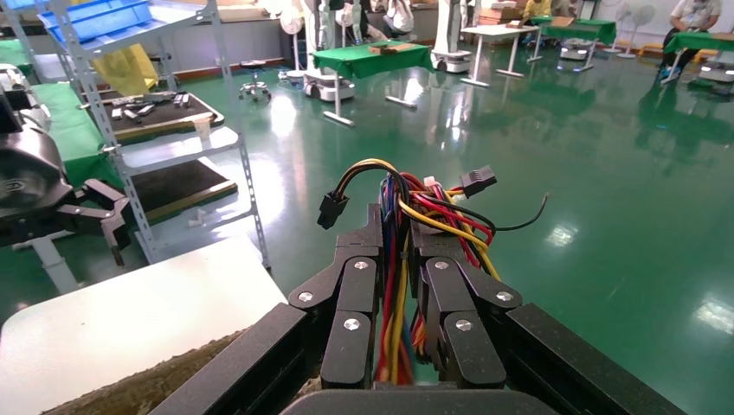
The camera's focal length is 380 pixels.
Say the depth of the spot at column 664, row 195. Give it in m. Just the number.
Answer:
2.92
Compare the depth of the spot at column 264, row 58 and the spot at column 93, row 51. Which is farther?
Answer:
spot at column 264, row 58
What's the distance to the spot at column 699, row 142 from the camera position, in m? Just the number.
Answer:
3.90
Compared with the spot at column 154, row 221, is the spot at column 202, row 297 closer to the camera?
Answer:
Yes.
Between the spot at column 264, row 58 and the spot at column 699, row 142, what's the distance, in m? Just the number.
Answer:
6.16
